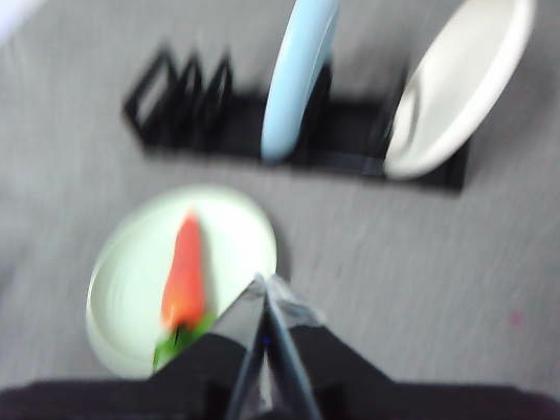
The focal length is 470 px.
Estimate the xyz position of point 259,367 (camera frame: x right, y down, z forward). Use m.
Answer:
(-0.005, 0.038, 0.115)

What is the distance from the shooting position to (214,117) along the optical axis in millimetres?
594

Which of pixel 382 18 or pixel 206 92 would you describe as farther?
pixel 382 18

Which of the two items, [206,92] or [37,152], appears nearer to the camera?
[206,92]

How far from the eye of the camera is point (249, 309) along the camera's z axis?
0.357ft

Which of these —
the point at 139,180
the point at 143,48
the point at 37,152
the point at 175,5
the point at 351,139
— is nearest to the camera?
the point at 351,139

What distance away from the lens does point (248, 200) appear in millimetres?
549

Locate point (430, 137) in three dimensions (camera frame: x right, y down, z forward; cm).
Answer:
(14.1, -6.8, 44.4)

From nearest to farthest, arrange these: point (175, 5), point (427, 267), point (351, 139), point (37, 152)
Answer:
1. point (427, 267)
2. point (351, 139)
3. point (37, 152)
4. point (175, 5)

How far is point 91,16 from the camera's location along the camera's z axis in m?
0.857

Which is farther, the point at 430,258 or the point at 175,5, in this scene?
the point at 175,5

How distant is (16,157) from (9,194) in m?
0.070

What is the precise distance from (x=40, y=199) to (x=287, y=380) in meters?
0.606

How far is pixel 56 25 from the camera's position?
2.831 ft

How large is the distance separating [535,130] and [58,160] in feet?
1.972

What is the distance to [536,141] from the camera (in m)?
0.518

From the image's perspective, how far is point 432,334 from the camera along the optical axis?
0.421m

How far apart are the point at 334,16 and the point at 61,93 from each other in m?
0.493

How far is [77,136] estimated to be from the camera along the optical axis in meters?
0.670

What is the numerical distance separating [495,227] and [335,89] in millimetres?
272

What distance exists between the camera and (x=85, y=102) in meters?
0.713

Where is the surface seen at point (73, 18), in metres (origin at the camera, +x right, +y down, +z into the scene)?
(-0.384, -0.358, 0.866)

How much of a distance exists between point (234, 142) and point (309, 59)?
19.4cm
